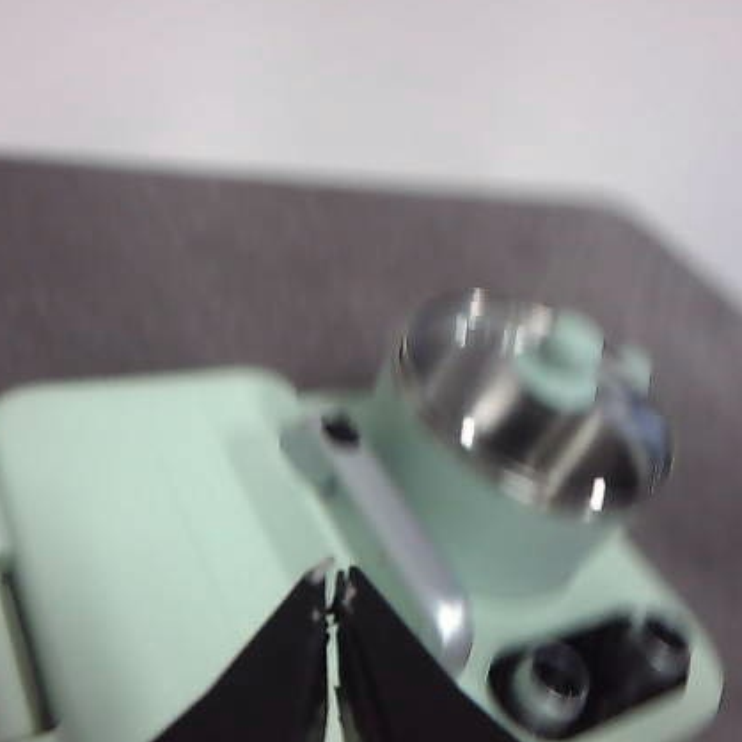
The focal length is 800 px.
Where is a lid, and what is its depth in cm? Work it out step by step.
Position in the image: (522, 387)
Opposite edges: (412, 320), (663, 478)
Apparent size = √((663 - 412)² + (478 - 320)²) = 297 px
True size ≈ 15.3 cm
Depth = focal length × true size / apparent size = 800 × 15.3 / 297 = 41.2 cm
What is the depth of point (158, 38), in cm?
68.7
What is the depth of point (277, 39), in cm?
74.1
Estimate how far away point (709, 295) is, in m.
0.981
